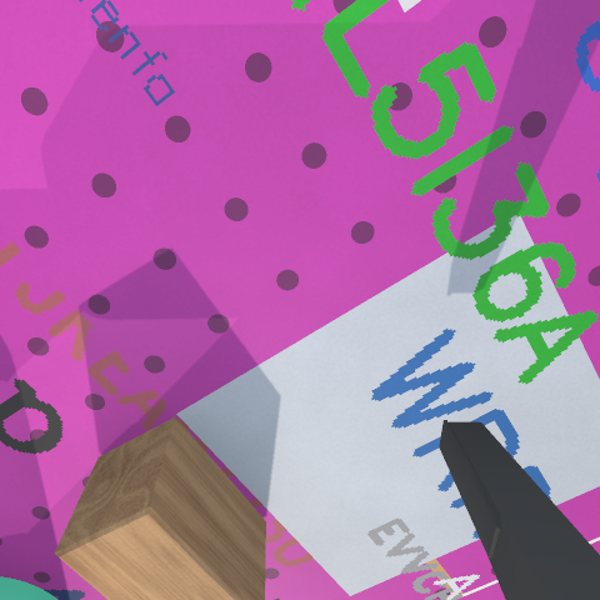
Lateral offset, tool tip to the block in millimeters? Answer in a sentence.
The left/right gap between the gripper fingers and the block measures 5 millimeters left.

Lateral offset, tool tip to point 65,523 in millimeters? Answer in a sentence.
The left/right gap between the gripper fingers and point 65,523 measures 43 millimeters left.

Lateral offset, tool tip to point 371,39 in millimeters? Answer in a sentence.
The left/right gap between the gripper fingers and point 371,39 measures 37 millimeters right.

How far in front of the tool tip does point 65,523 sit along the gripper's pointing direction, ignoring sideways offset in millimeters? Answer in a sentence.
Measured along the approach axis, the fingertips are short of point 65,523 by 19 millimeters.

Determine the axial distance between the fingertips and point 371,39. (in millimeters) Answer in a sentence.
In the pointing direction, the distance still to close between the jaws and point 371,39 is 21 millimeters.

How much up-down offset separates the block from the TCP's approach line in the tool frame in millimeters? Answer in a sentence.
In the gripper's frame, the block sits relative to its pointing line, up or down, at 13 millimeters down.

